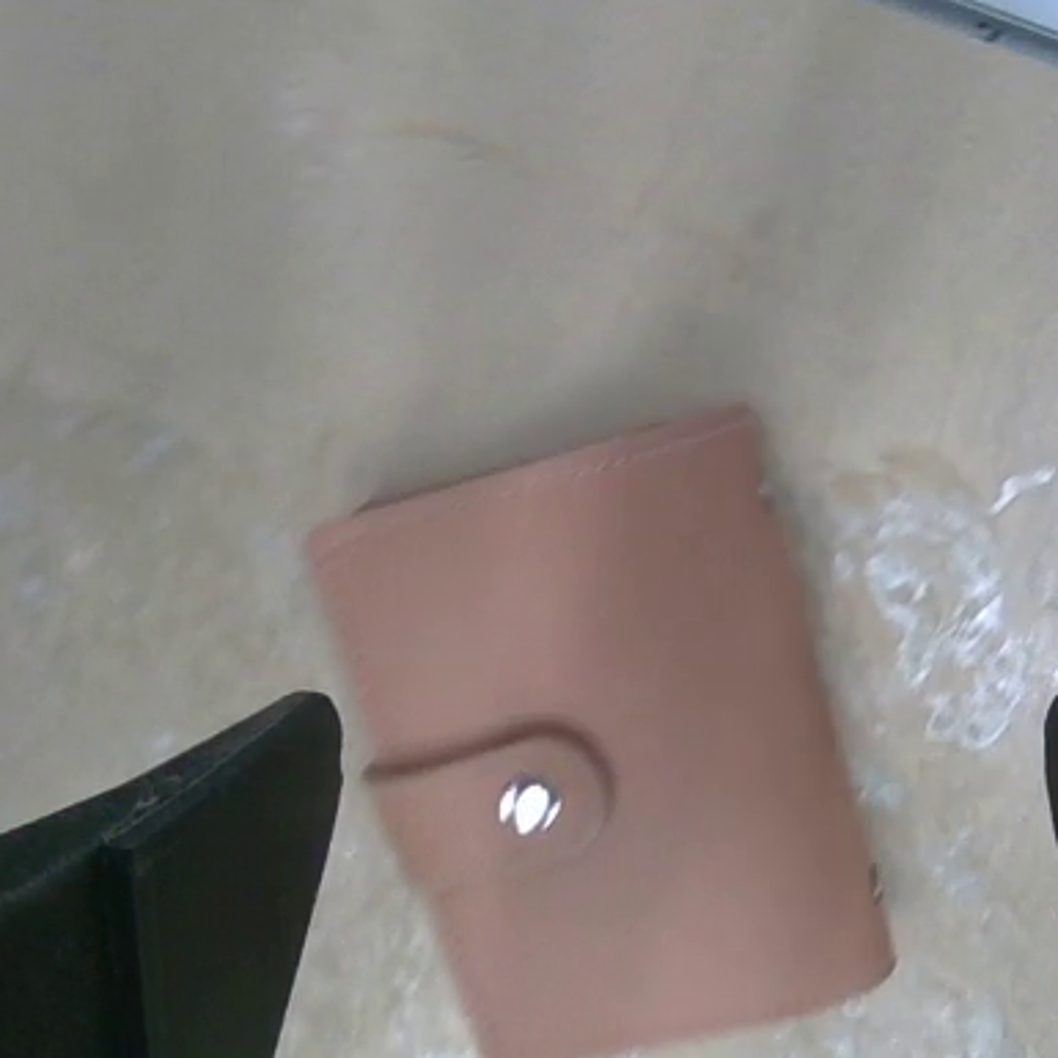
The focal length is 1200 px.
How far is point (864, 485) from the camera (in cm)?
21.5
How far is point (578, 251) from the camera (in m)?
0.21
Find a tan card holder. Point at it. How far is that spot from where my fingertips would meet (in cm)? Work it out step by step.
Where the fingertips would meet: pixel (690, 719), depth ~ 15.0 cm
Tan card holder: pixel (564, 597), depth ~ 20.3 cm
Forward = object depth - fingertip depth = 20.3 - 15.0 = 5.3 cm
Right of the fingertips ~ -2.2 cm
Down from the fingertips ~ -1.5 cm
Distance = sqrt(forward**2 + right**2 + down**2) = sqrt(5.3**2 + (-2.2)**2 + (-1.5)**2) = 5.9 cm
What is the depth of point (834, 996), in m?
0.21
